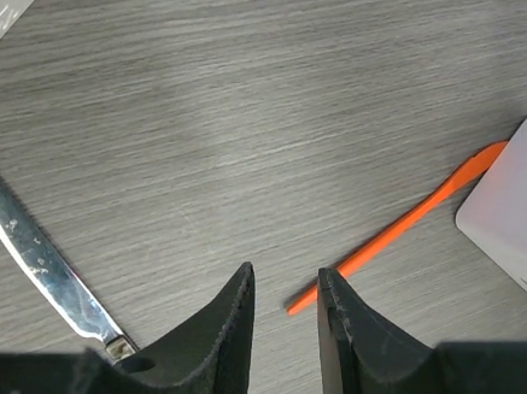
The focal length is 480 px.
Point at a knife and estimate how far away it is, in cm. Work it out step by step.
Position in the image: (34, 259)
Edge pixels: (20, 266), (52, 240)
Span in pixels = sqrt((52 - 20)**2 + (266 - 240)**2) = 41 px
Actual span ~ 1.9 cm
Depth = focal length * actual span / span in pixels = 480 * 1.9 / 41 = 22.2 cm
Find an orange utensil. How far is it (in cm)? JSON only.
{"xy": [400, 225], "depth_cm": 29.7}
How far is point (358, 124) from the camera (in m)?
0.272
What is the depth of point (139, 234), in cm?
24.4
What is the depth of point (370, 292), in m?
0.308
